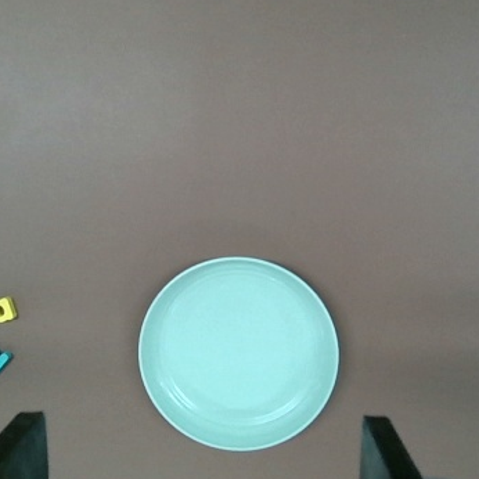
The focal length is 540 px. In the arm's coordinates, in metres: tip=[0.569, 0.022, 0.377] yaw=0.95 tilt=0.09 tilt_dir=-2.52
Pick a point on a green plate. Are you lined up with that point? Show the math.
Green plate: at (238, 348)
Where the gripper would land: (261, 262)
Offset right in the picture ≈ -0.025 m
Offset up in the picture ≈ -0.090 m
Picture right, in the arm's axes = (cos(yaw), sin(yaw)) = (cos(0.95), sin(0.95)) = (0.582, 0.813)
Picture up, in the arm's axes = (-sin(yaw), cos(yaw)) = (-0.813, 0.582)
Move = offset right · picture right + offset up · picture up = -0.025 · (0.582, 0.813) + (-0.090) · (-0.813, 0.582) = (0.059, -0.073) m
New position = tip + move = (0.569, 0.022) + (0.059, -0.073) = (0.628, -0.051) m
Length of the move = √(0.059² + (-0.073)²) = 0.094 m
Lined up (within 0.02 m)? 0.094 ≥ 0.02, so no
